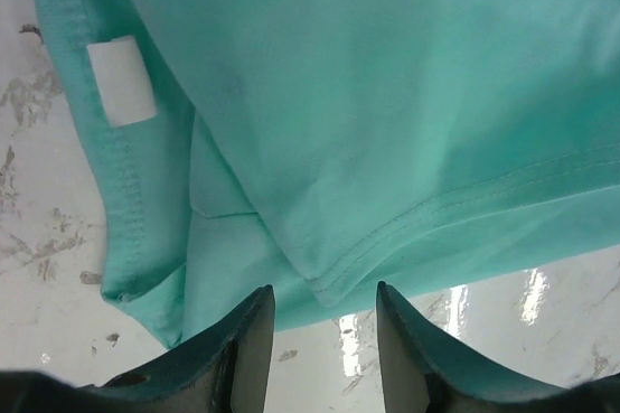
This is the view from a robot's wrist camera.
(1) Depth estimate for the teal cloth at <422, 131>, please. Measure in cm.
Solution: 17.0 cm
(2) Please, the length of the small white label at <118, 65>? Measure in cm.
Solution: 2.5 cm
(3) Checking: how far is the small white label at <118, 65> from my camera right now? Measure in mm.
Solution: 128 mm
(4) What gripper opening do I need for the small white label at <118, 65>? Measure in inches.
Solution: 0.6 in
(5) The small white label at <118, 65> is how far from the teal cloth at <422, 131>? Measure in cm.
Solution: 10.8 cm
